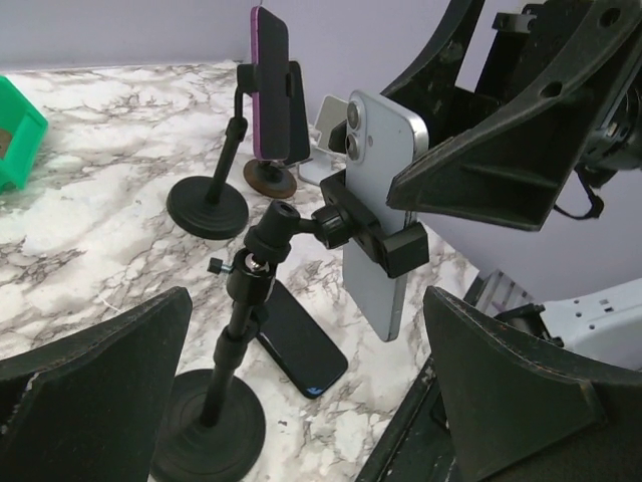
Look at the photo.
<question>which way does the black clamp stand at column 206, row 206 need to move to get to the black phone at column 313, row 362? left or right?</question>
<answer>right</answer>
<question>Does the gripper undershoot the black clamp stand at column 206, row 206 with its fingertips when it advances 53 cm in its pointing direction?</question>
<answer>Nope.</answer>
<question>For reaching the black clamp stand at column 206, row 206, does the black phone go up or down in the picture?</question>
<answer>up</answer>
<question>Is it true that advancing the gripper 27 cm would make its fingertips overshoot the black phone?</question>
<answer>Yep.</answer>
